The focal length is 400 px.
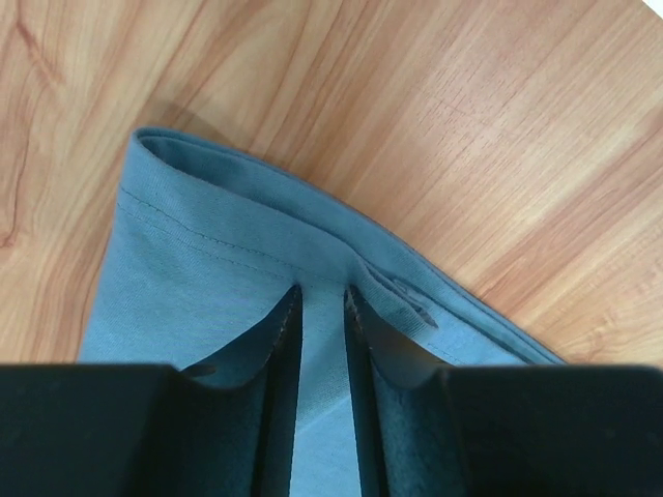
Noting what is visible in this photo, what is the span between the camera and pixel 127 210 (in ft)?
0.446

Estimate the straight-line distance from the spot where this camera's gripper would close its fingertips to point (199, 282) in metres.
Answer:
0.047

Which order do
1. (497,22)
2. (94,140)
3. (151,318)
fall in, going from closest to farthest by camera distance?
(497,22), (94,140), (151,318)

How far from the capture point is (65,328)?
0.169 metres

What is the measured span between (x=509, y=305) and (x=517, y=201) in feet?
0.135

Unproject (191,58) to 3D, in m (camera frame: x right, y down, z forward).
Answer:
(-0.040, -0.056, 0.118)

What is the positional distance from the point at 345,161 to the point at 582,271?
92 mm

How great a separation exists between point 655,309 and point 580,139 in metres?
0.074

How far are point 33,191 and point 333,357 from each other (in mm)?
126

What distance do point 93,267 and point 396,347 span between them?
0.123m

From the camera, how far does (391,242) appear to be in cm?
13.7

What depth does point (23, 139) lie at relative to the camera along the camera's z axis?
13.3cm

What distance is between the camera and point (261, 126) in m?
0.126

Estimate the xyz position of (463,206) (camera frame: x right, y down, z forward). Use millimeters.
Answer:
(45, -13, 132)

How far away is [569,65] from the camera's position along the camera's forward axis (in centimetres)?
11.2

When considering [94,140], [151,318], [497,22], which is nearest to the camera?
[497,22]

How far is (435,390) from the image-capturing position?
0.039 m

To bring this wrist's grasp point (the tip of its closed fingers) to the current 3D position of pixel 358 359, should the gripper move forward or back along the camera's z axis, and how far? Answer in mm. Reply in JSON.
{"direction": "back", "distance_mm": 52}

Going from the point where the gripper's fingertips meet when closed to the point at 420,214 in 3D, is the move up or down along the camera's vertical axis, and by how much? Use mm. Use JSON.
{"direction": "up", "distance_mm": 31}

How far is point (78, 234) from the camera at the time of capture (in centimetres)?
14.8

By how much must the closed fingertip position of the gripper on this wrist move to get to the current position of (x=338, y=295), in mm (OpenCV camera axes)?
(5, -2, 0)

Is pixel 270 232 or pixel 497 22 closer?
pixel 497 22

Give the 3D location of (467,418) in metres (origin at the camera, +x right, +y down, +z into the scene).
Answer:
(0.012, 0.014, 0.033)

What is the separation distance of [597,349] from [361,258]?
10.0 cm

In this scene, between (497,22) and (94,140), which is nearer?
(497,22)

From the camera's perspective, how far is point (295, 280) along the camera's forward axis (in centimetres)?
14.7

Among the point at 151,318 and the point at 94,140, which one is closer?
the point at 94,140
